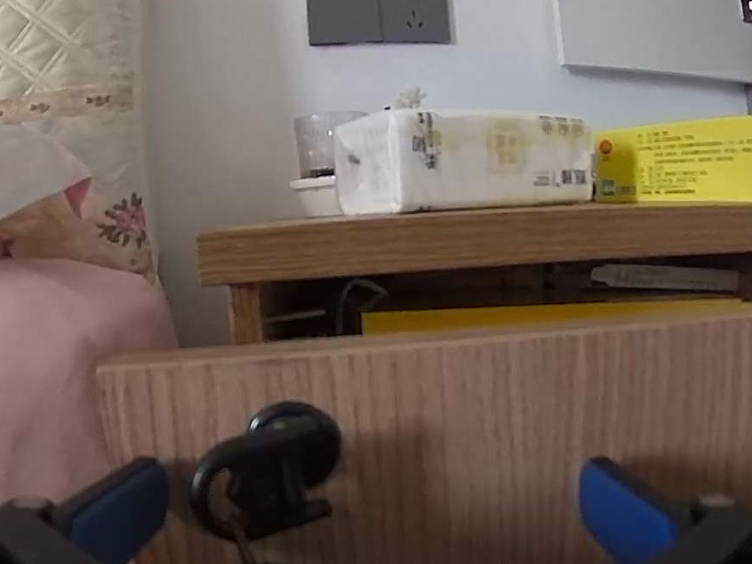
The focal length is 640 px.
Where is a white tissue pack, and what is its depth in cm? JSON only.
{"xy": [403, 159], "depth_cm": 32.0}
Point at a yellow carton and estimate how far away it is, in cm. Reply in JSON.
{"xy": [742, 159], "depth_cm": 33.1}
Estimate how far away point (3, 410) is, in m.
0.22
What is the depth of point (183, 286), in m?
0.71
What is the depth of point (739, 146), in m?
0.33
